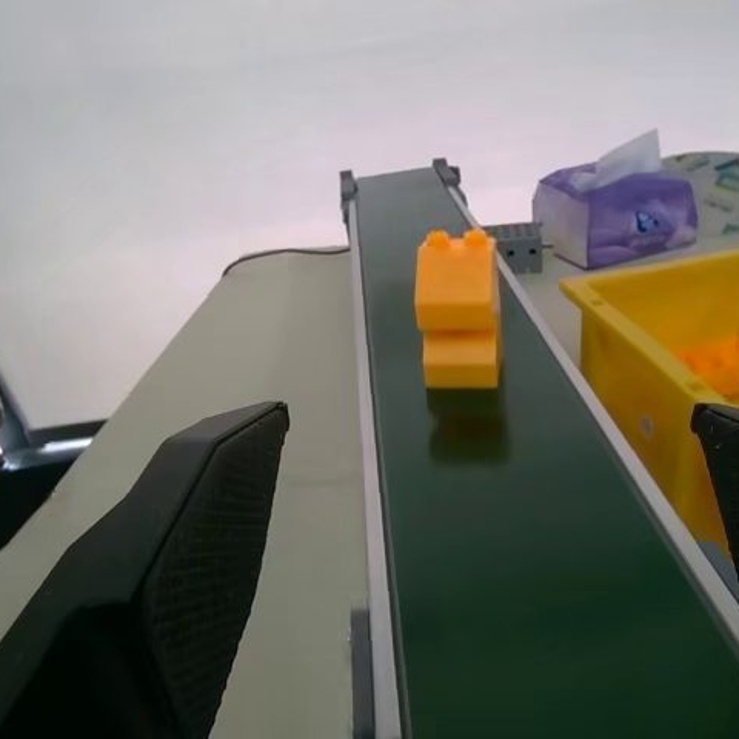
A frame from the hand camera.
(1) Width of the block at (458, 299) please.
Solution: Probably around 3.1cm.
